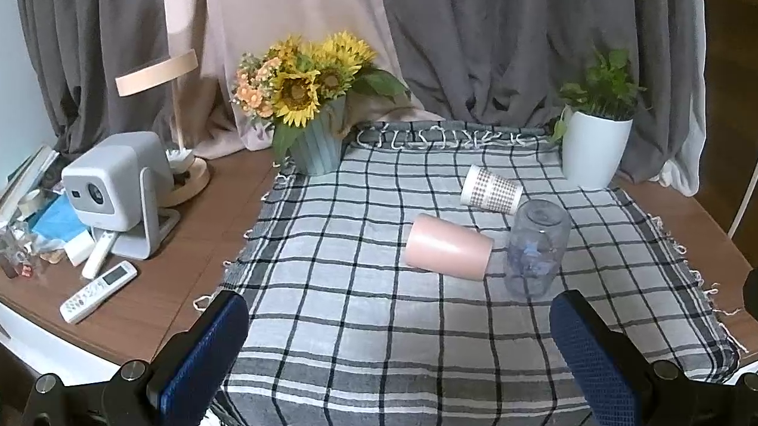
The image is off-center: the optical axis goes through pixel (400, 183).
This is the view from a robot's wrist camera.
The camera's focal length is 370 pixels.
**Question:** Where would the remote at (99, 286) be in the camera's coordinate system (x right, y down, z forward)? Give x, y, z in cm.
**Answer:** (-47.6, 15.4, 42.6)

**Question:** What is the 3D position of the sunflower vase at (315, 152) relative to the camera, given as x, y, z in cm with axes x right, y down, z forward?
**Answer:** (-16.2, -7.4, 70.2)

